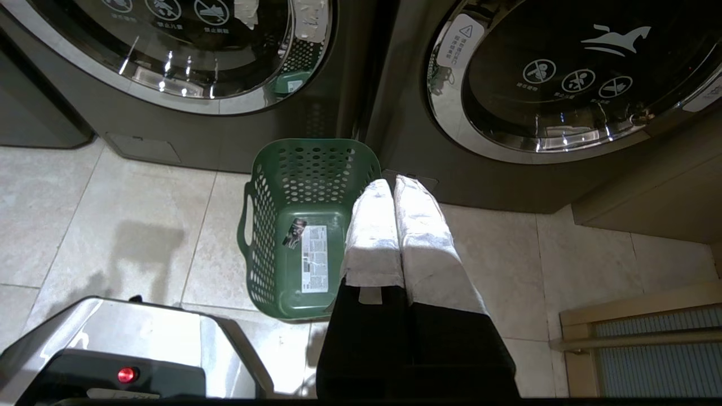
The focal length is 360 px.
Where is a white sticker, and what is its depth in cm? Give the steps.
Pixel: (315, 257)
Opposite edges: (314, 225), (314, 292)
Apparent span = 292 - 225 = 67 px
Physical span ≈ 19.1 cm
Depth = focal length × physical span / apparent span = 360 × 19.1 / 67 = 102.6 cm
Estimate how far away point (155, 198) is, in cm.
103.0
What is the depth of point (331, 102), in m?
0.800
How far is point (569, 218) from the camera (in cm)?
118.6
